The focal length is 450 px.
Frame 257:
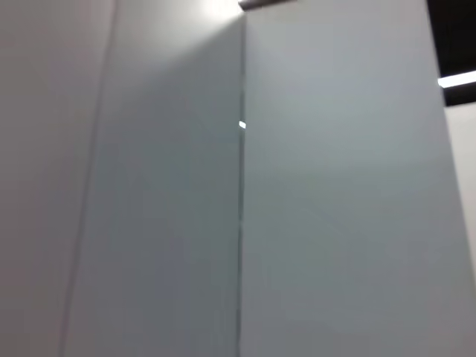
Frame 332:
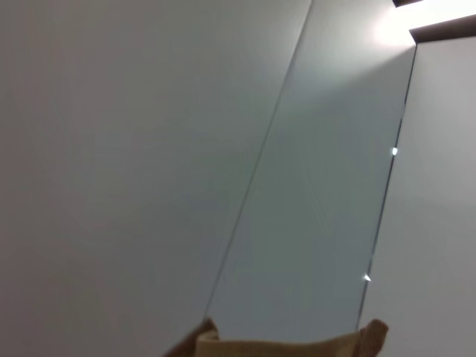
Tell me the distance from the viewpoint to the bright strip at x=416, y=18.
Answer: 107.8 cm
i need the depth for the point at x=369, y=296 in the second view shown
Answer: 88.0 cm
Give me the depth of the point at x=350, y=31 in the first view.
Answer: 95.6 cm
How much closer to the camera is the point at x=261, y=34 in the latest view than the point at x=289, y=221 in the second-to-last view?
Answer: 16.7 cm
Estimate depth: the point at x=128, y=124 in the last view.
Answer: 52.1 cm
